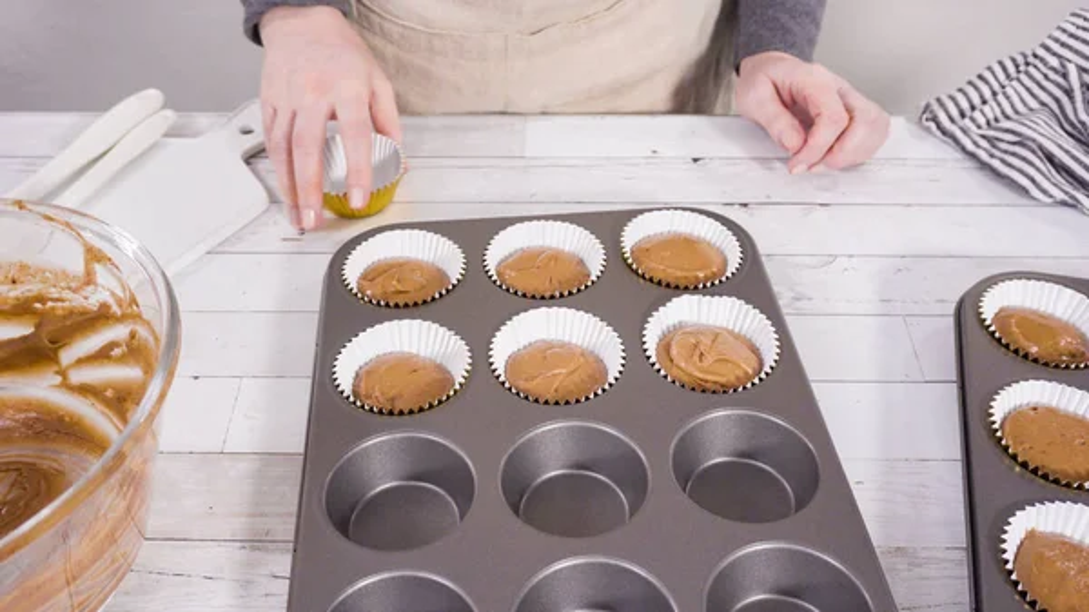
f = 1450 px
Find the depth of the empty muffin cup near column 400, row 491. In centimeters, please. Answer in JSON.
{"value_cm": 68.7}
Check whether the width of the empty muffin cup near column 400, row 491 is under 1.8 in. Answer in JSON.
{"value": false}
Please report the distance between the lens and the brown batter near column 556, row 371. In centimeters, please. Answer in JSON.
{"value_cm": 70.5}
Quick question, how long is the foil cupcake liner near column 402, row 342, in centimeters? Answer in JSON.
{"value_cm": 6.7}
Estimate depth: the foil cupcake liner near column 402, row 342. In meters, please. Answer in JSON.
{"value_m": 0.723}
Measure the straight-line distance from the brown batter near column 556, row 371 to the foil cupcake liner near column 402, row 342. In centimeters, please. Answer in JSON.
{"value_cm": 8.0}
